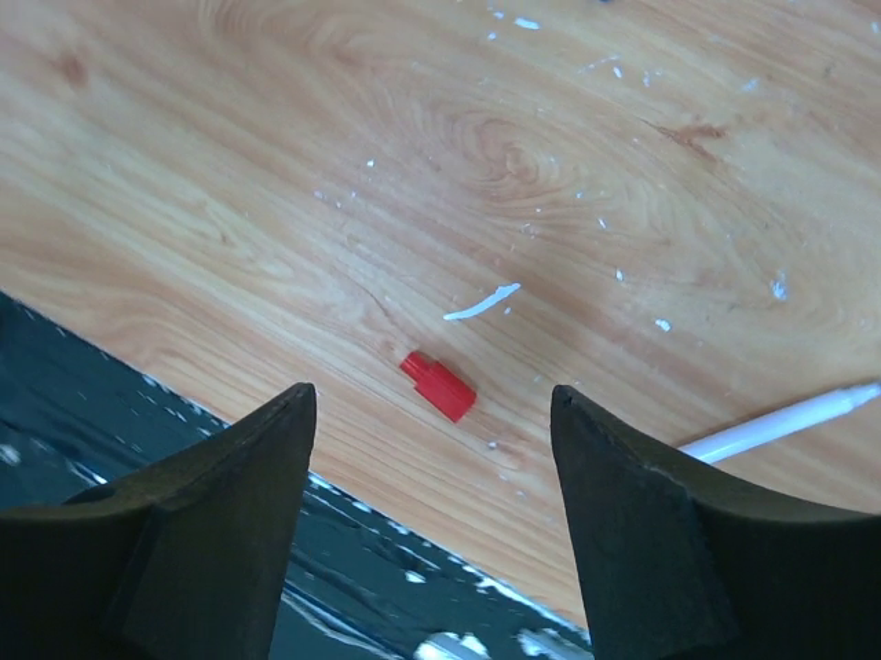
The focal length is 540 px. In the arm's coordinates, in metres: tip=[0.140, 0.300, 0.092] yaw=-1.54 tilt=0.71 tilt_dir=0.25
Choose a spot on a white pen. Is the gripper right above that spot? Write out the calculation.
White pen: pixel (833, 404)
Going straight down, the gripper lands at: (456, 340)
Gap right in the image ≈ 0.143 m
Gap up in the image ≈ -0.017 m
Image right, in the arm's axes = (cos(yaw), sin(yaw)) = (cos(-1.54), sin(-1.54)) = (0.031, -1.000)
Image up, in the arm's axes = (-sin(yaw), cos(yaw)) = (1.000, 0.031)
Move = gap right × image right + gap up × image up = 0.143 × (0.031, -1.000) + (-0.017) × (1.000, 0.031) = (-0.013, -0.144) m
Goal = tip + move = (0.140, 0.300) + (-0.013, -0.144) = (0.127, 0.156) m
Distance to move = √((-0.013)² + (-0.144)²) = 0.145 m
Lined up (within 0.02 m)? 0.145 ≥ 0.02, so no
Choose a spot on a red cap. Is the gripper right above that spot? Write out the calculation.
Red cap: pixel (448, 392)
Going straight down, the gripper lands at: (456, 340)
Gap right in the image ≈ -0.003 m
Gap up in the image ≈ -0.020 m
Image right, in the arm's axes = (cos(yaw), sin(yaw)) = (cos(-1.54), sin(-1.54)) = (0.031, -1.000)
Image up, in the arm's axes = (-sin(yaw), cos(yaw)) = (1.000, 0.031)
Move = gap right × image right + gap up × image up = -0.003 × (0.031, -1.000) + (-0.020) × (1.000, 0.031) = (-0.020, 0.002) m
Goal = tip + move = (0.140, 0.300) + (-0.020, 0.002) = (0.120, 0.302) m
Distance to move = √((-0.020)² + 0.002²) = 0.02010 m
Lined up (within 0.02 m)? 0.02010 ≥ 0.02, so no
